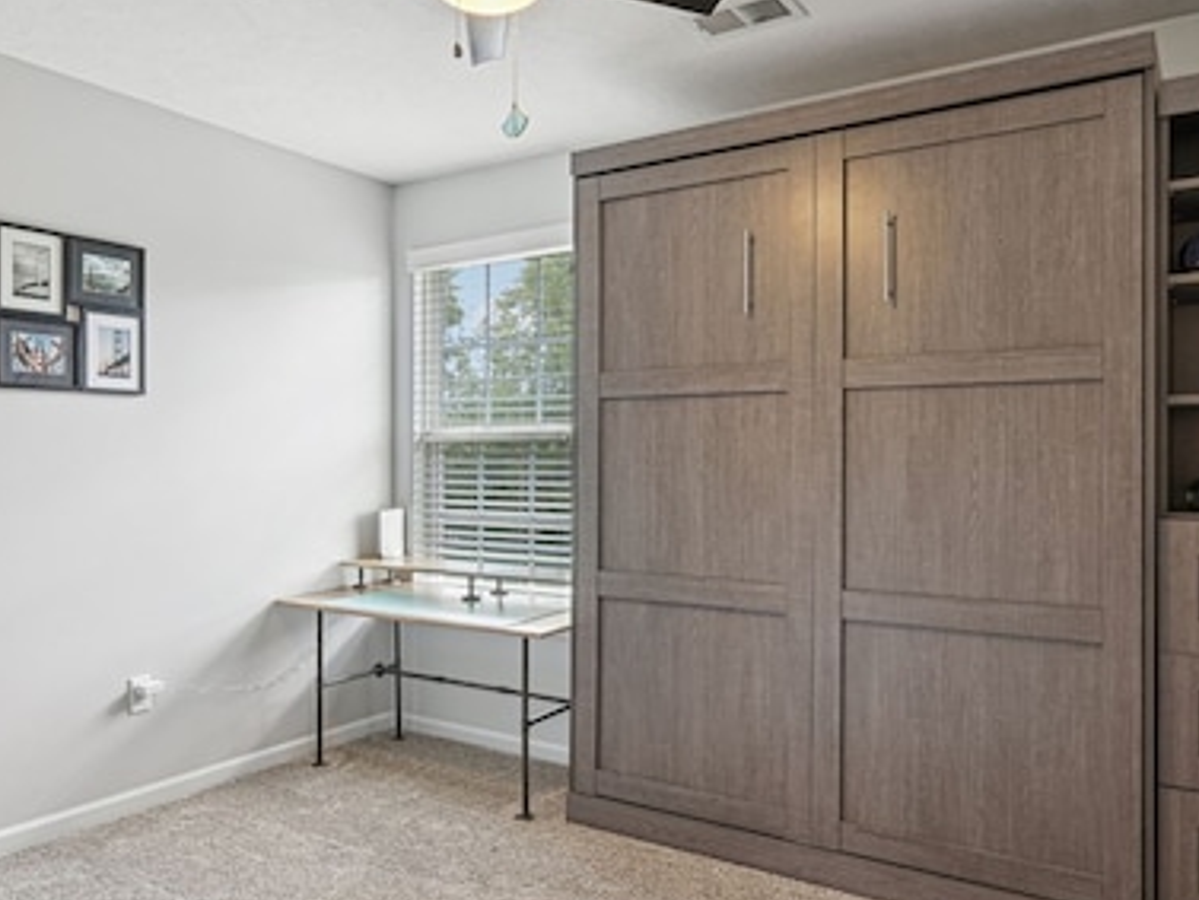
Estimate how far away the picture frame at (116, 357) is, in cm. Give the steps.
Opposite edges: (111, 312), (111, 393)
Actual size ≈ 28.2 cm
Apparent size = 393 - 312 = 81 px
Focal length ≈ 1060 px
Depth = focal length · actual size / apparent size = 1060 · 28.2 / 81 = 369.0 cm
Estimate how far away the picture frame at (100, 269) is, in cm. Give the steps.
Opposite edges: (67, 275), (145, 275)
Actual size ≈ 26.9 cm
Apparent size = 145 - 67 = 78 px
Depth = focal length · actual size / apparent size = 1060 · 26.9 / 78 = 365.6 cm
